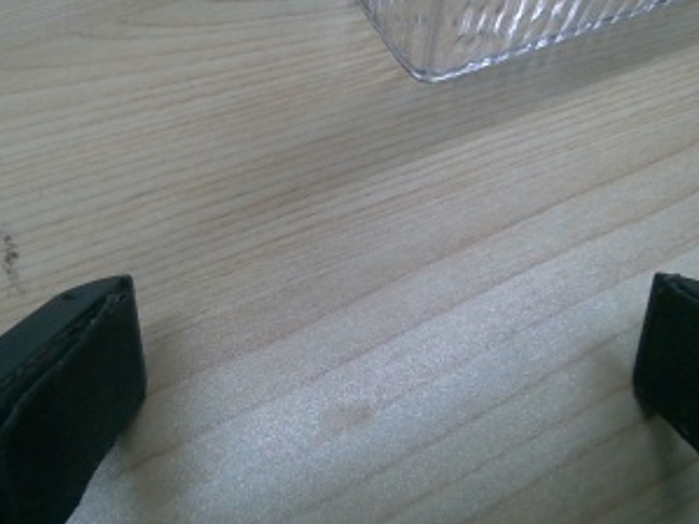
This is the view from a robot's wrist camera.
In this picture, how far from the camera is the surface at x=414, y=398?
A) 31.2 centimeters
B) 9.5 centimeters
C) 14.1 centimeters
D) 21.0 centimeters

B)

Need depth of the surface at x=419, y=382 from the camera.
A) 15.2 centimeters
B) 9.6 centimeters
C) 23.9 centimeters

B)

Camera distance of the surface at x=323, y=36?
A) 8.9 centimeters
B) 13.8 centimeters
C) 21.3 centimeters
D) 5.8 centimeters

B)

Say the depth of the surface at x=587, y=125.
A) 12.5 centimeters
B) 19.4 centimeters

A)

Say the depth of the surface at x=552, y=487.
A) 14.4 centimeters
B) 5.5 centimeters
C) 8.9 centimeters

C)

